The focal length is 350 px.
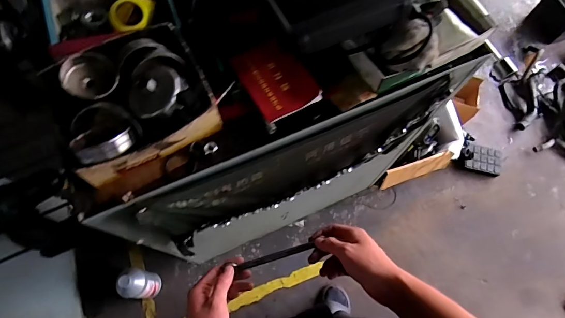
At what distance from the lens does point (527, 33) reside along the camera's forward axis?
187.9 cm

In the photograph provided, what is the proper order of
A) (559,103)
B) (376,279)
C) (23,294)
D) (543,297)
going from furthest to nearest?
(559,103) → (543,297) → (23,294) → (376,279)

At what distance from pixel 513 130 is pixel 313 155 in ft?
4.885

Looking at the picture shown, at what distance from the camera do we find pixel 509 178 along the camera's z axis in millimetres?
1559

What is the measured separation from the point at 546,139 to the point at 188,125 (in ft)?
5.856

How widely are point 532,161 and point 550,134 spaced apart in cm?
16.7

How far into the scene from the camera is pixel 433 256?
4.837ft

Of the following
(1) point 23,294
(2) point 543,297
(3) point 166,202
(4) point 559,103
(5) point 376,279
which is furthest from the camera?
(4) point 559,103

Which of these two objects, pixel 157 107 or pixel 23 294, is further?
pixel 23 294

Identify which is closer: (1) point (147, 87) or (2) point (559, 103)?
(1) point (147, 87)

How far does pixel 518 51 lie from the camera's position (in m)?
1.840

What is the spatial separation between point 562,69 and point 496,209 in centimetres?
88.8

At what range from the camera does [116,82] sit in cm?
48.4

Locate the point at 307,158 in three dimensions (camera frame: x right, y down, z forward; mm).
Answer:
(42, -1, 605)

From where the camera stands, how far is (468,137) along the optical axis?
5.111ft

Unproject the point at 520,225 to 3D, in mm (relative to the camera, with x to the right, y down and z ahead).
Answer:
(1008, 280, 1490)

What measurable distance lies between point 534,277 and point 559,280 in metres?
0.095

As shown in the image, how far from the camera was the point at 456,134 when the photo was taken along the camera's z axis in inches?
54.07

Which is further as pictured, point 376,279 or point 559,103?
point 559,103

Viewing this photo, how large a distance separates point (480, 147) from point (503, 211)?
0.943 feet

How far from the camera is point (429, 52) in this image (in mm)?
524

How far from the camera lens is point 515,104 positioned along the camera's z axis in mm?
1722

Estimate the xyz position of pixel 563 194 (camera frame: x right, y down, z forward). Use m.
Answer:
(1.239, 0.158, 1.549)
